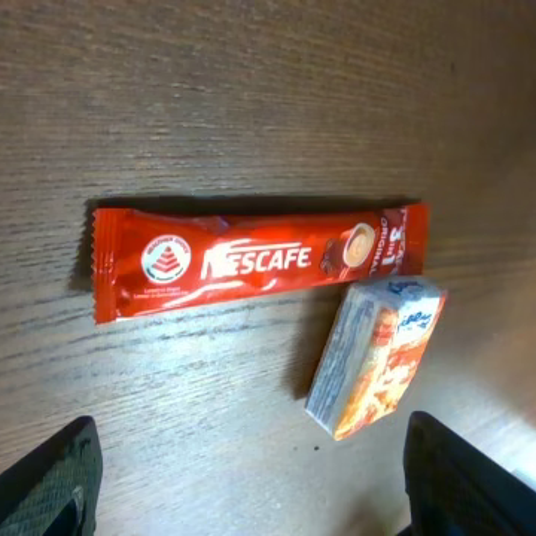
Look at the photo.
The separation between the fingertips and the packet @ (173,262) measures 6.5 centimeters.
